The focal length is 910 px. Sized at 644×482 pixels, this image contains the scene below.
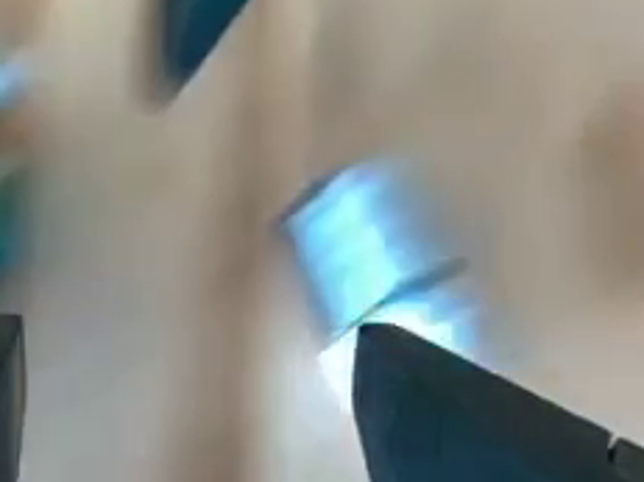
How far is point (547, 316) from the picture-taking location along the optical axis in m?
0.164

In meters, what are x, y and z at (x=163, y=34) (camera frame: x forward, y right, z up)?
(0.137, -0.024, 0.032)

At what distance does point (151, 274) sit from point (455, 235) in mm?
53

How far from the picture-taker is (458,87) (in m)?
0.173

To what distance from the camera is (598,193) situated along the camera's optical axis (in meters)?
0.172

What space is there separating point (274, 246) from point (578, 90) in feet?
0.207

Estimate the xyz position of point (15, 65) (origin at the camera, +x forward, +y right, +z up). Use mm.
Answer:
(159, -56, 33)

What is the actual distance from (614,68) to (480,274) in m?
0.048

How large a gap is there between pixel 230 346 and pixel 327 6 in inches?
2.66

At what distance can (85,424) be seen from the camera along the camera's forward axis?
0.147m

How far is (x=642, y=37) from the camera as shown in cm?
18.1

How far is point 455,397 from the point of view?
8.9cm

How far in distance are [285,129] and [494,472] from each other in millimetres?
97

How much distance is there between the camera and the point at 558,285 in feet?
0.544

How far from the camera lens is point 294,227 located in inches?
6.11

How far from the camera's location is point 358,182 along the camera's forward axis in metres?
0.148

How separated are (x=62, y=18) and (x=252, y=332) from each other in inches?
2.76

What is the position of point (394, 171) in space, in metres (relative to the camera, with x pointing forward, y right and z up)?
(0.167, 0.012, 0.012)
